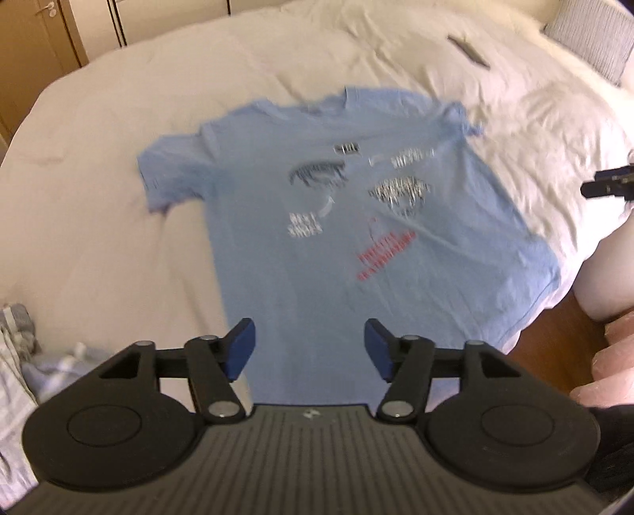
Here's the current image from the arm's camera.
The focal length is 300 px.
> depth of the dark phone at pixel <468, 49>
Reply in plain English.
The z-distance from the camera to the dark phone at pixel <468, 49> is 63.1cm.
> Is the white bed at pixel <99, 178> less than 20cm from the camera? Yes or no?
no
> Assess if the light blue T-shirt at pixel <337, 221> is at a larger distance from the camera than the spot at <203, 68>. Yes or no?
no
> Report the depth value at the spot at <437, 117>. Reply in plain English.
The spot at <437, 117> has a depth from the camera of 54.1cm.
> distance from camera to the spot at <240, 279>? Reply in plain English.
The z-distance from the camera to the spot at <240, 279> is 33.0cm.
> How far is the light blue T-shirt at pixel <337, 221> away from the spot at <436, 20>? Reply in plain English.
Taking depth into account, the light blue T-shirt at pixel <337, 221> and the spot at <436, 20> are 92.0cm apart.
